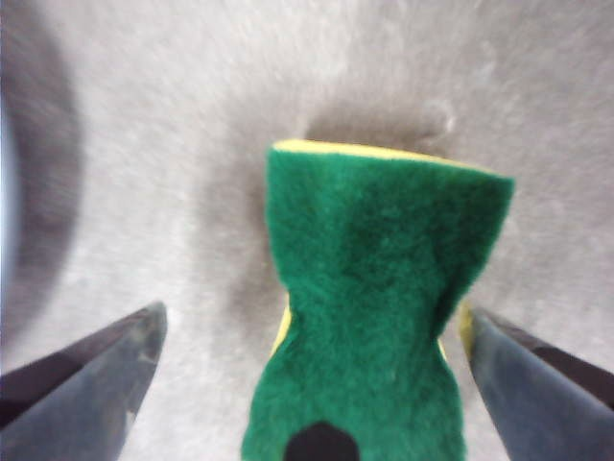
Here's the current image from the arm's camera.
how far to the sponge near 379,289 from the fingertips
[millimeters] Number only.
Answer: 24
